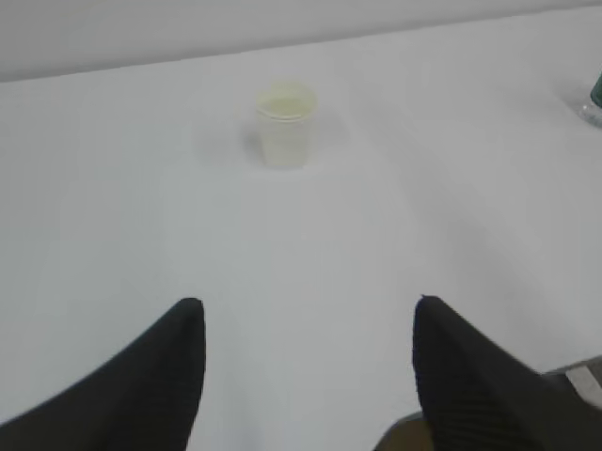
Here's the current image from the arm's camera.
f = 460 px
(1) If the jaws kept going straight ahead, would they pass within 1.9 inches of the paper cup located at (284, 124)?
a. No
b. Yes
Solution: b
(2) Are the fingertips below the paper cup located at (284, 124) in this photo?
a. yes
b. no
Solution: a
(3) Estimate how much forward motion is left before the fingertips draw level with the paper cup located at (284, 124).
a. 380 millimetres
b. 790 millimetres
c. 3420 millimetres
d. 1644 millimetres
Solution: a
